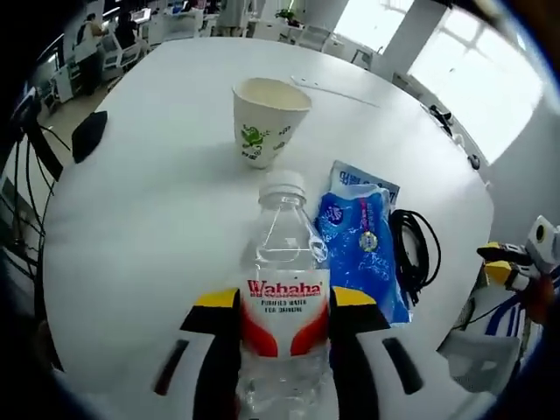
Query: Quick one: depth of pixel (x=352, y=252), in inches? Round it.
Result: 6
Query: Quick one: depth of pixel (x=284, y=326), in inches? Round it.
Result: 3
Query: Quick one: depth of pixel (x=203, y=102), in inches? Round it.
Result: 9
